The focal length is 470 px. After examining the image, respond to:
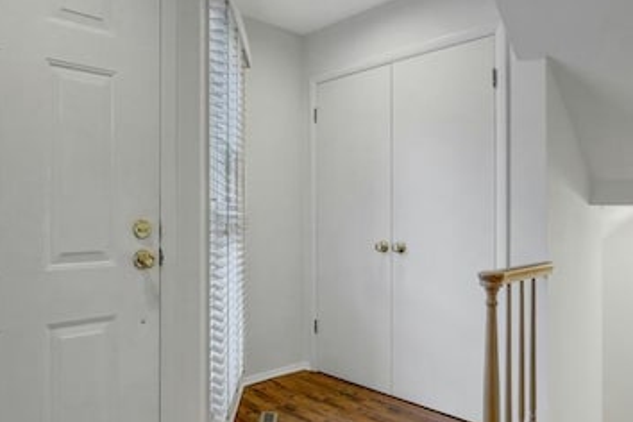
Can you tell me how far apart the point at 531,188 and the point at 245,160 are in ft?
5.23

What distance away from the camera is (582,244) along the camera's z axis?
2.66 m

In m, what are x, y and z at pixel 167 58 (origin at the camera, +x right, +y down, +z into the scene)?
(-0.54, -0.54, 1.62)

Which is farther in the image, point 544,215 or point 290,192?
point 290,192

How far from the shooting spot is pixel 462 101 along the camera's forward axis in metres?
2.67

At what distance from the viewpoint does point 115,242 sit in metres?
1.50

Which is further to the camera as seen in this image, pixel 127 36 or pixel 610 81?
pixel 610 81

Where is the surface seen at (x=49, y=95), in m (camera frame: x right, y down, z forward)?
(-0.82, -0.35, 1.34)

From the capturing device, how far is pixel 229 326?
2217 millimetres

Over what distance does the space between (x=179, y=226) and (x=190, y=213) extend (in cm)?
6

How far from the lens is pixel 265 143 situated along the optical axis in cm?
318

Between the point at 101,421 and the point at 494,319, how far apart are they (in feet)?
5.11

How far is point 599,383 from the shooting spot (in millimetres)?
2849

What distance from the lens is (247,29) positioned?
3.08 metres

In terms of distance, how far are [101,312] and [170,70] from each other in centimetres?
87

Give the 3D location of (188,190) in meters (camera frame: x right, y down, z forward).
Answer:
(-0.48, -0.08, 1.69)

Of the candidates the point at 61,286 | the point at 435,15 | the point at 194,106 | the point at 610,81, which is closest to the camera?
the point at 61,286

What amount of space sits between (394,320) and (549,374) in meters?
0.86

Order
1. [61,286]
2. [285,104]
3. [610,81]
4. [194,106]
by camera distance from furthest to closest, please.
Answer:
[285,104], [610,81], [194,106], [61,286]

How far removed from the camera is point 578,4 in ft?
6.99

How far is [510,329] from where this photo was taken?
212cm

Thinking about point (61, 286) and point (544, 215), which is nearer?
point (61, 286)

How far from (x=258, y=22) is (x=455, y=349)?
2368 mm
